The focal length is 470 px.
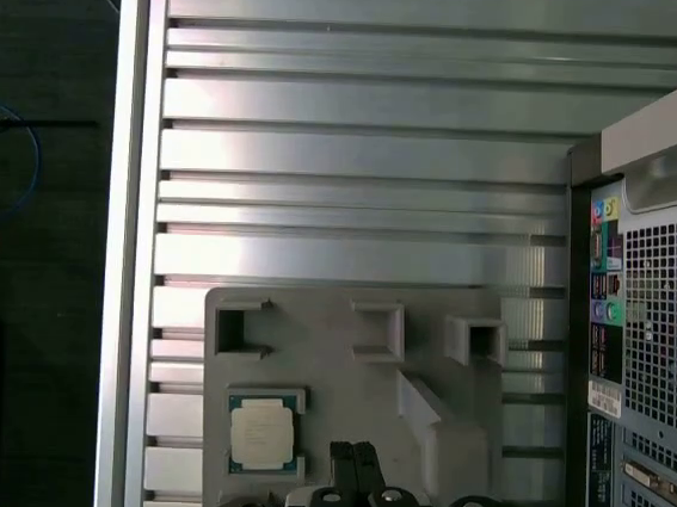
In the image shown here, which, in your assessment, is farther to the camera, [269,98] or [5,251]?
[5,251]

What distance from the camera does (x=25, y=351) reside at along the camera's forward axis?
117.4 centimetres

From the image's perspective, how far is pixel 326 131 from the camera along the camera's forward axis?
0.360 metres

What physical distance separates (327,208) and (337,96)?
0.086 m

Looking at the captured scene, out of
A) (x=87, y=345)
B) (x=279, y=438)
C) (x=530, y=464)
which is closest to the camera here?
(x=279, y=438)

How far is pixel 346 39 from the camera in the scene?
1.192ft

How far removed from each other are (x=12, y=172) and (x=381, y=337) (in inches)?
49.33

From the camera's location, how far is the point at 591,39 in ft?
1.200

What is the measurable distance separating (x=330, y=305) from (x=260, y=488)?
14.1cm

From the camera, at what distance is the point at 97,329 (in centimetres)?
118.0

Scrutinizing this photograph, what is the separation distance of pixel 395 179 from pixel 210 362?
0.193 m

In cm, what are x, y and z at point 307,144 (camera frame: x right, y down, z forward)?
(-2.4, -8.2, 35.8)

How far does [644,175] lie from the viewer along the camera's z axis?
28.8 cm

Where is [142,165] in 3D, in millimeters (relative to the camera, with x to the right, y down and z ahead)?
(-148, -67, 355)

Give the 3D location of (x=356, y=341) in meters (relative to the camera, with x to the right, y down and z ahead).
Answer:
(0.013, 0.065, 0.345)

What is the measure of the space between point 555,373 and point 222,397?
24.8 centimetres

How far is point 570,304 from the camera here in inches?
13.34

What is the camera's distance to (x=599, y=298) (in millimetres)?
326

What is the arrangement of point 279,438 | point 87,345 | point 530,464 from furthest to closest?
point 87,345 > point 530,464 > point 279,438

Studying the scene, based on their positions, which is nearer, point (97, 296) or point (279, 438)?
point (279, 438)

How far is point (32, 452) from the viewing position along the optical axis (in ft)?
3.806

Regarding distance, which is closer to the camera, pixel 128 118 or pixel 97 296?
pixel 128 118

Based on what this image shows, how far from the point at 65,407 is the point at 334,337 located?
1118 mm
